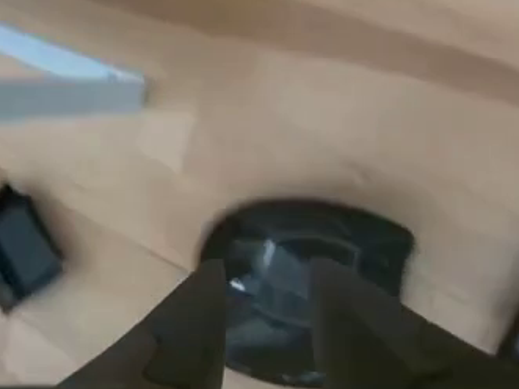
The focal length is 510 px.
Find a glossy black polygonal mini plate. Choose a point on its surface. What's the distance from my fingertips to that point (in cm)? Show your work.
Where the fingertips would meet: at (270, 280), depth ≈ 10.9 cm
Glossy black polygonal mini plate: at (279, 234), depth ≈ 20.0 cm
Ahead = object depth − fingertip depth = 20.0 − 10.9 = 9.1 cm
Right of the fingertips ≈ 1.2 cm
Down from the fingertips ≈ -0.2 cm
Straight-line distance = √(ahead² + right² + down²) = √(9.1² + 1.2² + (-0.2)²) = 9.2 cm
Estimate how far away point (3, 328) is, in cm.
32.5
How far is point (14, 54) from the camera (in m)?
0.28
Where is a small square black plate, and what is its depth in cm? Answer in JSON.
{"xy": [8, 243], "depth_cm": 29.3}
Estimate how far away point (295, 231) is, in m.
0.20
